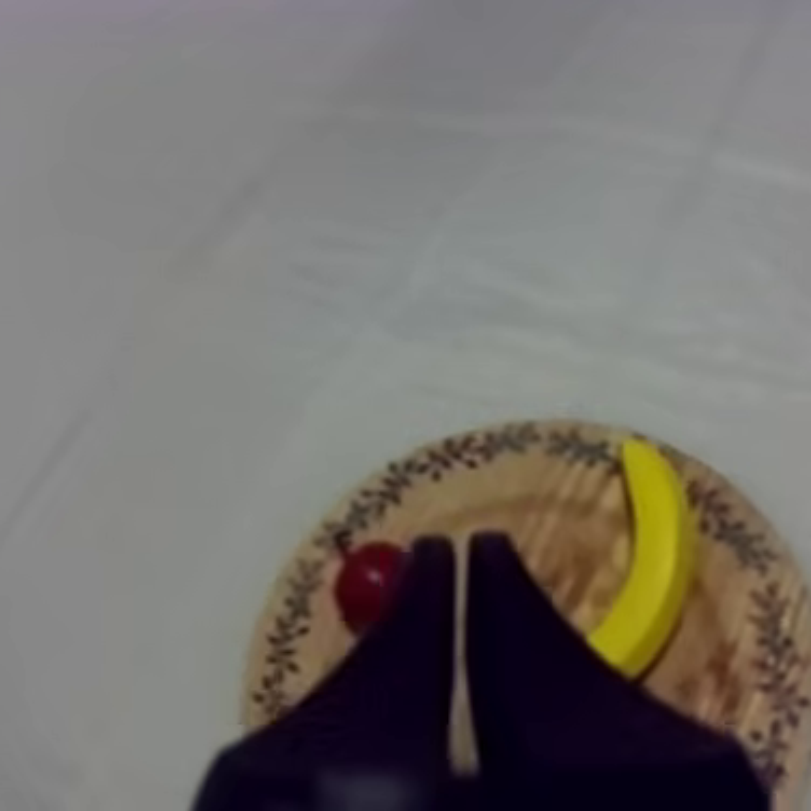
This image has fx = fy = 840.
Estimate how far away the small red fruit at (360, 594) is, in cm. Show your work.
Physical size ≈ 5.2 cm
Endpoints: (348, 627), (380, 542)
Size in the image = √((380 − 348)² + (627 − 542)²) = 91 px
Distance from the camera = focal length × physical size / size in the image = 840 × 5.2 / 91 = 48.0 cm
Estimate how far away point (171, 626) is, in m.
0.532
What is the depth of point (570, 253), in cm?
62.8
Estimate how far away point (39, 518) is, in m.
0.614
